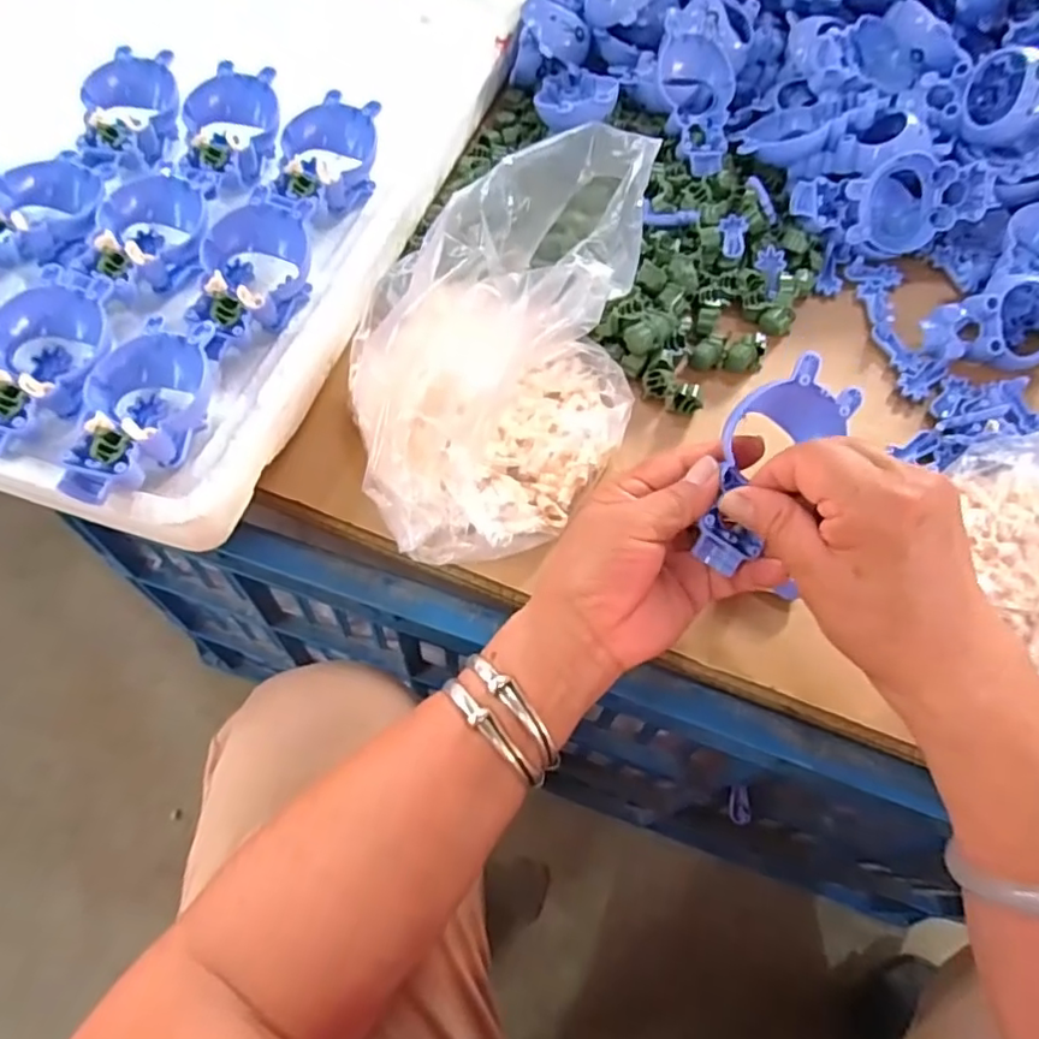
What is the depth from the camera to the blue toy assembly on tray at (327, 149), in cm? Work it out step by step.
Edge pixels: (332, 90), (332, 222)
True span parallel to the image plane ≈ 8.4 cm
Span in the image = 222 - 90 = 132 px
Focal length ≈ 700 px
Distance = focal length * true span / span in the image = 700 * 8.4 / 132 = 44.5 cm
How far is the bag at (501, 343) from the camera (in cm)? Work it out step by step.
Edge pixels: (532, 145), (488, 560)
True span parallel to the image plane ≈ 21.4 cm
Span in the image = sqrt((532 - 488)^2 + (560 - 145)^2) = 417 px
Distance = focal length * true span / span in the image = 700 * 21.4 / 417 = 35.9 cm
